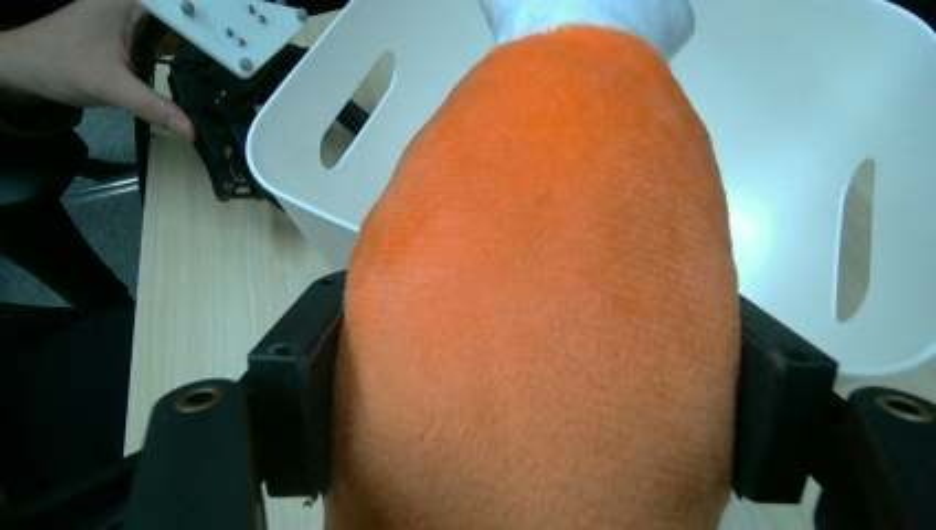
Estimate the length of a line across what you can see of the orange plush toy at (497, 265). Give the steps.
Real size: about 6.1 cm
Opposite edges: (349, 265), (734, 265)
Size in pixels = 734 - 349 = 385 px
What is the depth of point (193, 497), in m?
0.049
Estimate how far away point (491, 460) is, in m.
0.062
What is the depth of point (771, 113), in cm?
27.5
